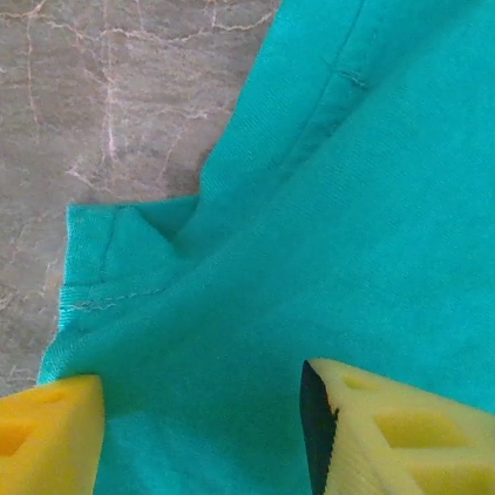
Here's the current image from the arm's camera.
how far do my fingers have to go to hit the teal cloth at x=379, y=224, each way
Roughly is fine. Say it as you would aloud.
Forty millimetres to the right, then twenty-five millimetres up, then twenty-three millimetres forward
